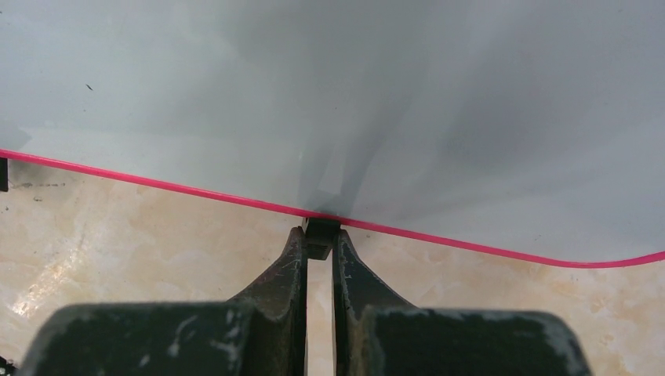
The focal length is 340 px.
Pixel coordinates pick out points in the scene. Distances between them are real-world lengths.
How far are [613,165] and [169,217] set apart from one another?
224mm

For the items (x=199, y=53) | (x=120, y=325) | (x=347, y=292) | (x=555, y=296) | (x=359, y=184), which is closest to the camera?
(x=120, y=325)

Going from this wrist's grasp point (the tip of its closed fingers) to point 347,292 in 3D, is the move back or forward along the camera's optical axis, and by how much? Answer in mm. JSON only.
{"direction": "back", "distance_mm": 71}

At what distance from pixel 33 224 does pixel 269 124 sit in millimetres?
130

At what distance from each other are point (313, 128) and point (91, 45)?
9.8cm

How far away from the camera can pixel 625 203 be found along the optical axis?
0.17 metres

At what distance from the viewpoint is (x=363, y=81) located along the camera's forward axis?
0.15 m

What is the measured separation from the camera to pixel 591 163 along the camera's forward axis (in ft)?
0.54

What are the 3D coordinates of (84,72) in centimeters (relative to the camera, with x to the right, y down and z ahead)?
(-10.6, -5.0, 14.2)

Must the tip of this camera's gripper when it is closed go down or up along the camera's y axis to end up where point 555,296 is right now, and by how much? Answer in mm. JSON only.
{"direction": "down", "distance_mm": 42}

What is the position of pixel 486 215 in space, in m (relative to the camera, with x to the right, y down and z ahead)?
(0.079, 0.013, 0.174)

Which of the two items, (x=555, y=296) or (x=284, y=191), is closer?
(x=284, y=191)

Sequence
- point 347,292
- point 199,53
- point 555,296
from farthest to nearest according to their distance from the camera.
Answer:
point 555,296, point 199,53, point 347,292

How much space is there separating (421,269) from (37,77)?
203mm

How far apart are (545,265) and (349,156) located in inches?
5.20

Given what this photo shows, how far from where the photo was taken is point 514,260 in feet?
0.62

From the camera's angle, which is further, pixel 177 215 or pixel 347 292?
pixel 177 215

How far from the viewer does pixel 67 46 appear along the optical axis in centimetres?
13.9

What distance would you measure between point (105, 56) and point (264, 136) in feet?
0.24

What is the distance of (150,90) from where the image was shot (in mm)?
146

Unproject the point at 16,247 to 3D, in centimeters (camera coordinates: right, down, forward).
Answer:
(-16.0, 2.9, 17.0)

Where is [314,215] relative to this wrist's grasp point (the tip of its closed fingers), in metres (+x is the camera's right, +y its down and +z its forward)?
(-0.006, -0.008, 0.023)

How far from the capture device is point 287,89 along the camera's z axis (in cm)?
14.8

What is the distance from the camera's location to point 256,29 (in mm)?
141

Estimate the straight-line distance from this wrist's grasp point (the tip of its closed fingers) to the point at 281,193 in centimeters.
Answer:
3.4

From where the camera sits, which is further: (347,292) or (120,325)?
(347,292)

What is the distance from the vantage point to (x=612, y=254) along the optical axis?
19.0cm
